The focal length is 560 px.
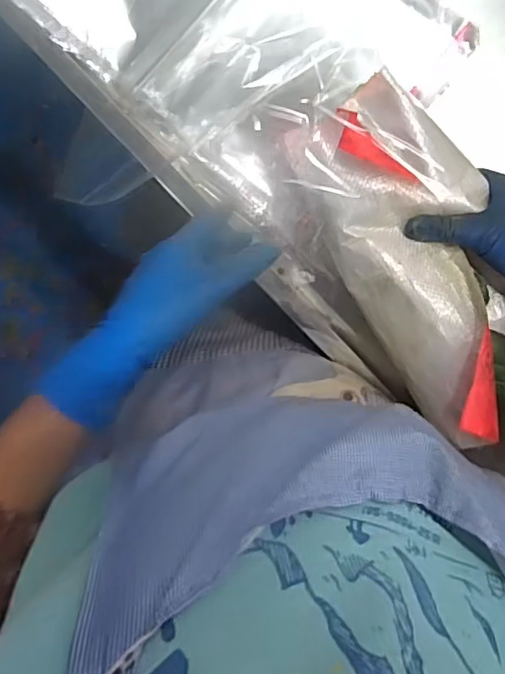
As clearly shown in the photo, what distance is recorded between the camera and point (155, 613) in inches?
9.24

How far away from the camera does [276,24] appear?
17.21 inches

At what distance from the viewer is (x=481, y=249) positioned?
0.39 metres

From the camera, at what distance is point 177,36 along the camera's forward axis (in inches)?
17.61

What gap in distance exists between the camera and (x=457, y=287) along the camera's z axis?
407 mm

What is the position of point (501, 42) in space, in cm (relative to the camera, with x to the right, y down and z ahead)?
(21.7, -25.6, 41.6)

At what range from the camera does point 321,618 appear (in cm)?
23.8

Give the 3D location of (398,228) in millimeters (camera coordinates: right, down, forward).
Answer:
(111, -84, 406)

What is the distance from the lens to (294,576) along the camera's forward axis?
248 millimetres

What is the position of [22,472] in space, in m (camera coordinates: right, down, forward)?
(-0.124, 0.065, 0.378)

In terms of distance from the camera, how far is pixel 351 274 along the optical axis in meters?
0.42

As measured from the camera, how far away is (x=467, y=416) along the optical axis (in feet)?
1.27

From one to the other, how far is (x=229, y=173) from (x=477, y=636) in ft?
1.20

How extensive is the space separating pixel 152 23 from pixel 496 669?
47.7 cm
